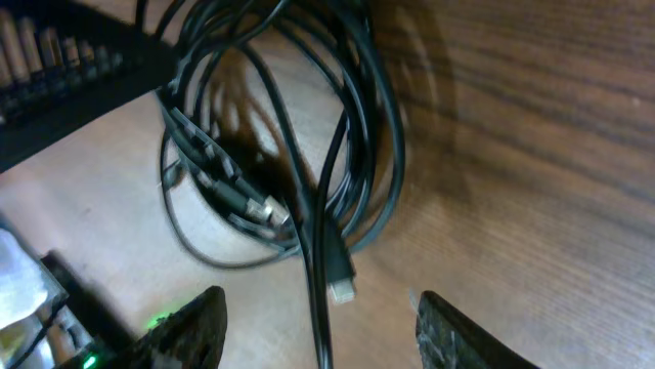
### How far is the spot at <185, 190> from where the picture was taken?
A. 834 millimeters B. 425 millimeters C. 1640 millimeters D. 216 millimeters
D

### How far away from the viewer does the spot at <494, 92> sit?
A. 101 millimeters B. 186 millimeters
A

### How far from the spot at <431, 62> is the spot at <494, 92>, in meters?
0.022 meters.

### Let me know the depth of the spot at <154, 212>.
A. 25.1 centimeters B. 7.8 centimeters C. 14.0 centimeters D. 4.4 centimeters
A

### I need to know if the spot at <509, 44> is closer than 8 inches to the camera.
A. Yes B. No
A

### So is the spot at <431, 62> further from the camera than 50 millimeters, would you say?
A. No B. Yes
B

